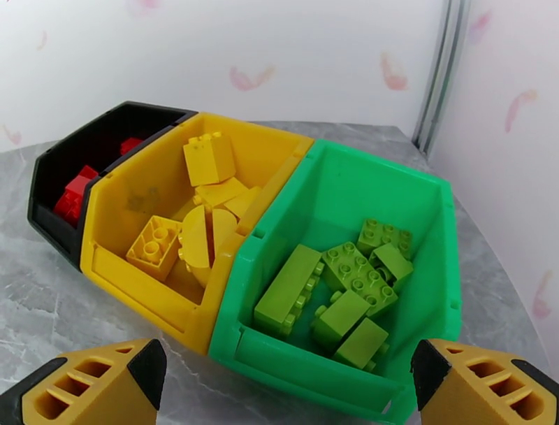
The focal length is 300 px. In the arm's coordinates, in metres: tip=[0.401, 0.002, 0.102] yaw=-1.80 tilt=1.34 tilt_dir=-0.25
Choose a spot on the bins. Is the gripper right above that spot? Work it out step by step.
Bins: at (133, 283)
Spot straight below the gripper: (278, 411)
Offset right in the picture: about -0.096 m
Offset up in the picture: about 0.061 m
Picture right, in the arm's axes = (cos(yaw), sin(yaw)) = (cos(-1.80), sin(-1.80)) = (-0.227, -0.974)
Picture up, in the arm's axes = (-sin(yaw), cos(yaw)) = (0.974, -0.227)
Move = offset right * picture right + offset up * picture up = -0.096 * (-0.227, -0.974) + 0.061 * (0.974, -0.227) = (0.081, 0.080) m
New position = tip + move = (0.401, 0.002) + (0.081, 0.080) = (0.482, 0.082) m
Distance to move = sqrt(0.081^2 + 0.080^2) = 0.114 m
Lined up (within 0.02 m)? 0.114 >= 0.02, so no
